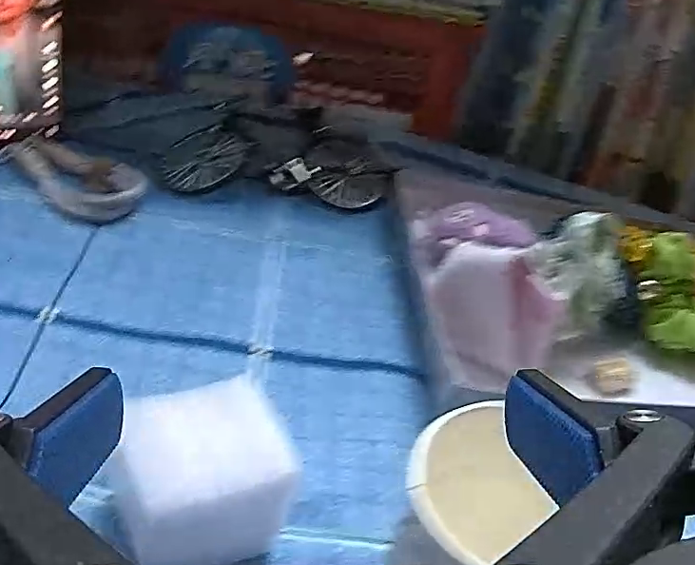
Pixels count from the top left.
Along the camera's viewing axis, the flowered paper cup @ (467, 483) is 229mm out.
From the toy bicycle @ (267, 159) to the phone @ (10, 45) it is 212mm.
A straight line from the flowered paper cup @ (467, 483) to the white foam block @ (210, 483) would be 84mm long.
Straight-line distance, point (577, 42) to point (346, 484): 457mm.
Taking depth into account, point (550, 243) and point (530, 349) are 77mm apart.
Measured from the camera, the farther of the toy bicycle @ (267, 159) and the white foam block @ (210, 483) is the toy bicycle.
